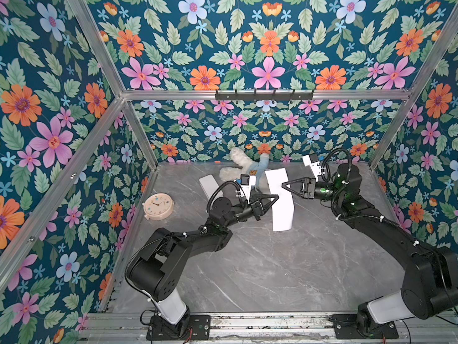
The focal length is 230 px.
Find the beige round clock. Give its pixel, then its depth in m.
(157, 206), 1.024 m
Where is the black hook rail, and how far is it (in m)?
(236, 96), 0.935 m
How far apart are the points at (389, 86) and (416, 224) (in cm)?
58.0
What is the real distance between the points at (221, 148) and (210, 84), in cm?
33.8
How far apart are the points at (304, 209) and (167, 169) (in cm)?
73.8
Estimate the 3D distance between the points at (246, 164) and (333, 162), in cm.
50.0
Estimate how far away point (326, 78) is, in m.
0.915
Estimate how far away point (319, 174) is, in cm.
72.1
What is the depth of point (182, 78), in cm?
90.7
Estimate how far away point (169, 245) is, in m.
0.528
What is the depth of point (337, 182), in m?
0.648
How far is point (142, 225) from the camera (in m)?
1.017
